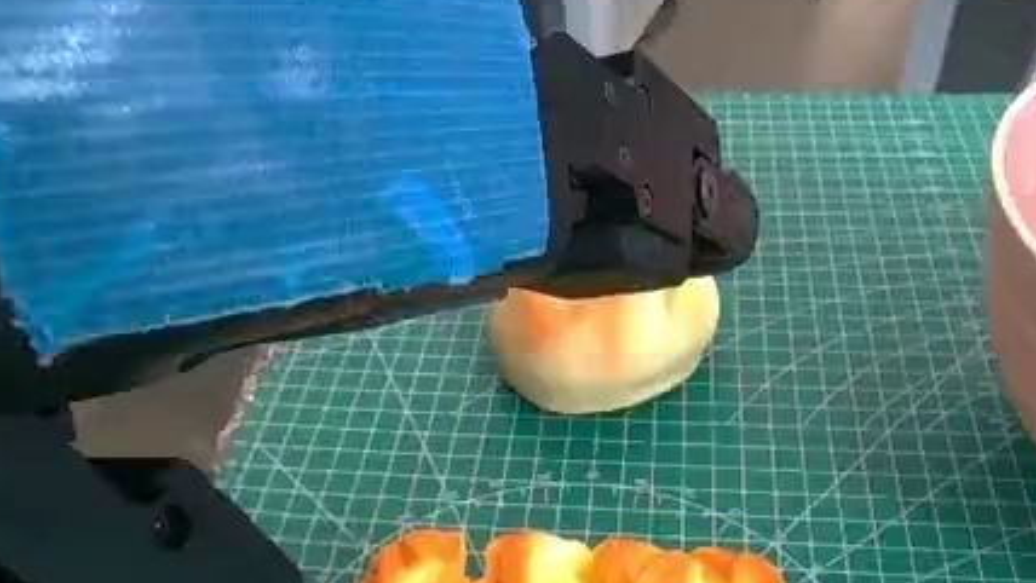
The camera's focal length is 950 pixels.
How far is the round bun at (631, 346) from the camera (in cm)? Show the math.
True size: about 7.5 cm
Opposite edges: (496, 355), (713, 341)
Size in the image = sqrt((713 - 496)^2 + (355 - 341)^2) = 217 px
Distance = focal length * true size / size in the image = 950 * 7.5 / 217 = 32.8 cm
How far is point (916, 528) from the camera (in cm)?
29.2
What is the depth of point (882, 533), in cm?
29.1
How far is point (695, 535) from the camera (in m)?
0.294
